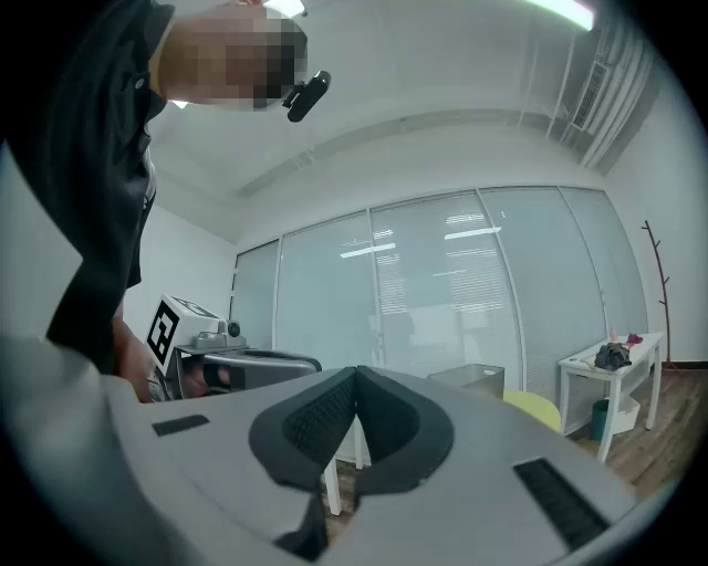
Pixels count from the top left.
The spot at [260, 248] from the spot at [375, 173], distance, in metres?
It comes to 1.775 metres.
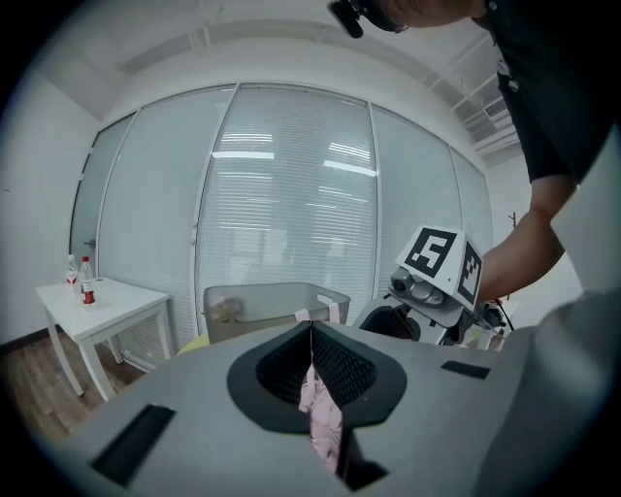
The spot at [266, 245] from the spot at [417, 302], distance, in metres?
It comes to 0.752 metres.
